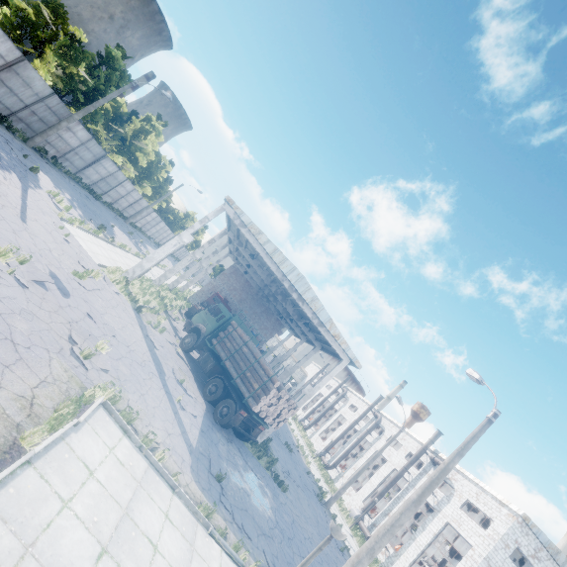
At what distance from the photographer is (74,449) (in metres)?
6.55

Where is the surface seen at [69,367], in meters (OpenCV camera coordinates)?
(-5.50, 2.16, 8.37)

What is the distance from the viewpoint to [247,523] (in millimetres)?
11087

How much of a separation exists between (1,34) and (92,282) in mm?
14575

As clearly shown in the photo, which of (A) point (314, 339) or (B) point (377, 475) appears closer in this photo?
(A) point (314, 339)

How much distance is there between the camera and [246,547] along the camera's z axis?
32.4 ft

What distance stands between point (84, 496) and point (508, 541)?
3085 centimetres

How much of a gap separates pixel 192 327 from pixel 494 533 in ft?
89.4

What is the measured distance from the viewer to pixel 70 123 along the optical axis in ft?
75.4

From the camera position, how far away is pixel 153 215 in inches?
1958

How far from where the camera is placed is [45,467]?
18.6ft

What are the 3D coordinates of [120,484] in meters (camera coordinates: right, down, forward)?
(-3.50, 4.31, 7.00)

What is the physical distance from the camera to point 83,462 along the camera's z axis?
652 cm

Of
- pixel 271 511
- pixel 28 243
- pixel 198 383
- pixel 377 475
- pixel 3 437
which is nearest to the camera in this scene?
pixel 3 437

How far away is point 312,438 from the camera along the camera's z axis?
53187 mm

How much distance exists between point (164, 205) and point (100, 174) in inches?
1084

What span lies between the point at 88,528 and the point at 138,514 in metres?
1.45

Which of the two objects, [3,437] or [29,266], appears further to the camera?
[29,266]

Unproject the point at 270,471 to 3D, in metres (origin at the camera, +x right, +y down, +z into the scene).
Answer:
(-0.71, 10.75, 18.38)

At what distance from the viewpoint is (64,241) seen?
49.2 feet

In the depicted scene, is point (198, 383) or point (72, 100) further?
point (72, 100)

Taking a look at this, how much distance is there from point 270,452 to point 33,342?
57.2 ft

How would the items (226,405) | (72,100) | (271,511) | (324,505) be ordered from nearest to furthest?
(271,511) → (226,405) → (324,505) → (72,100)
